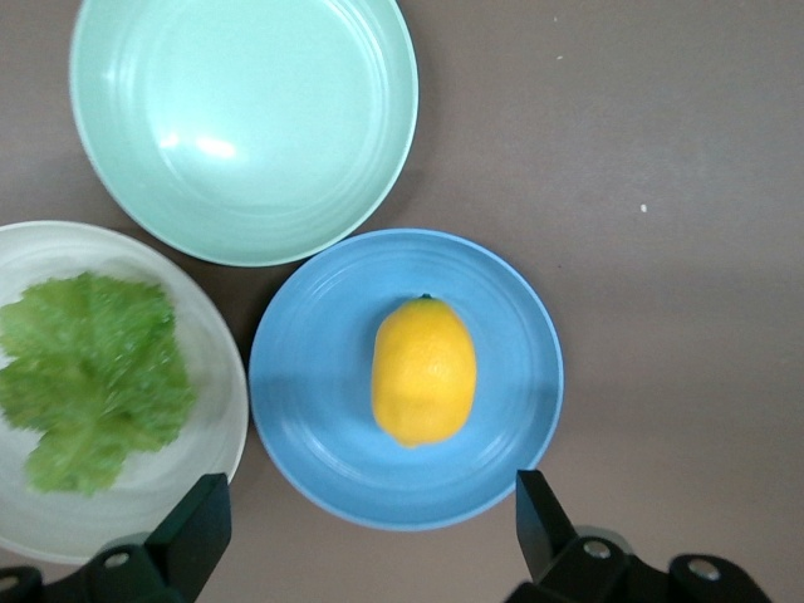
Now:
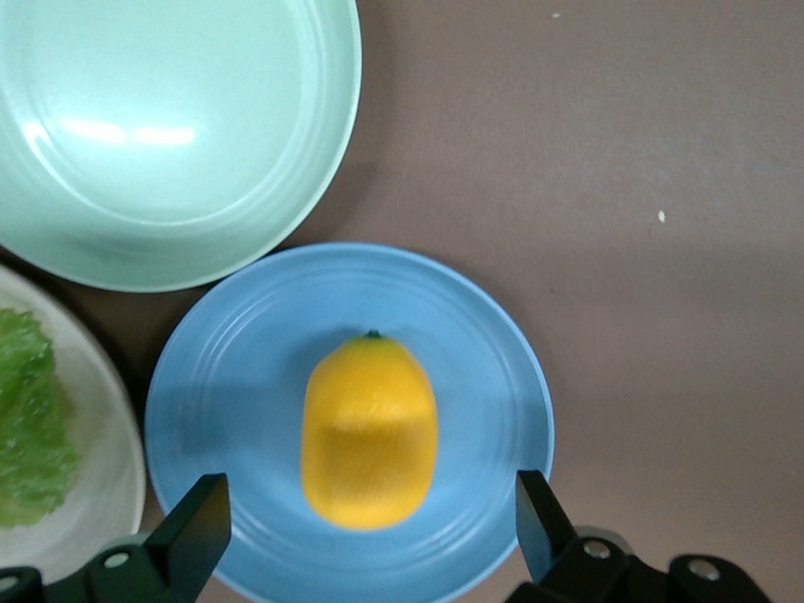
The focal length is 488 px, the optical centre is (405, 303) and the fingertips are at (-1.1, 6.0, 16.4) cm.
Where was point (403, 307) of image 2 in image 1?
[445, 279]
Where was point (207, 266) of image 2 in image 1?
[298, 247]
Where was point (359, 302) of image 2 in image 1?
[412, 276]
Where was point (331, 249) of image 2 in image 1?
[394, 233]
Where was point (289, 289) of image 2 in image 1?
[359, 265]
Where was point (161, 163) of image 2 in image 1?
[260, 171]
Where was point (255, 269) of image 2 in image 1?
[335, 249]
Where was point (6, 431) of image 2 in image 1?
[143, 376]
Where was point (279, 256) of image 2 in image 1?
[354, 239]
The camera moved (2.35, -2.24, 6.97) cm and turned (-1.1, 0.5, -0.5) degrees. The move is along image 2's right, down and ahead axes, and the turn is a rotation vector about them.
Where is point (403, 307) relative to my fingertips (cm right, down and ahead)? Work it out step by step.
Same point in image 1: (445, 279)
Lens distortion: small
With the camera's turn undone = (445, 279) rotated by (1.1, -0.5, 0.5) degrees = (441, 270)
Disparity in x = 441 - 403 = 38 px
Pixels from centre = 441 - 405 = 36 px
Depth = (focal length * move right - pixels from centre * move ahead) / disparity = (488 * 2.35 - 36 * 6.97) / 38 = (1146.8 - 250.92) / 38 = 895.88 / 38 = 23.6 cm
Right of the camera = (x - centre x) * depth / focal length = (403 - 405) * 23.6 / 488 = -0.1 cm
Down from the camera = (y - centre y) * depth / focal length = (307 - 303) * 23.6 / 488 = 0.2 cm
Offset = (right, down, depth) - fingertips = (-0.1, 0.2, 23.6) - (-1.1, 6.0, 16.4) = (1.0, -5.8, 7.2) cm
If I closed now, would that point be between the fingertips? no
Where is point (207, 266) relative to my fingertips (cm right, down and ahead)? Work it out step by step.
Same point in image 1: (298, 247)
Lens distortion: small
With the camera's turn undone = (298, 247) rotated by (1.1, -0.5, 0.5) degrees = (294, 236)
Disparity in x = 294 - 207 = 87 px
Pixels from centre = 294 - 405 = -111 px
Depth = (focal length * move right - pixels from centre * move ahead) / disparity = (488 * 2.35 - (-111) * 6.97) / 87 = (1146.8 - (-773.67)) / 87 = 1920.47 / 87 = 22.1 cm
Right of the camera = (x - centre x) * depth / focal length = (207 - 405) * 22.1 / 488 = -9.0 cm
Down from the camera = (y - centre y) * depth / focal length = (266 - 303) * 22.1 / 488 = -1.7 cm
Offset = (right, down, depth) - fingertips = (-9.0, -1.7, 22.1) - (-1.1, 6.0, 16.4) = (-7.9, -7.7, 5.7) cm
If I closed now, would that point be between the fingertips? no
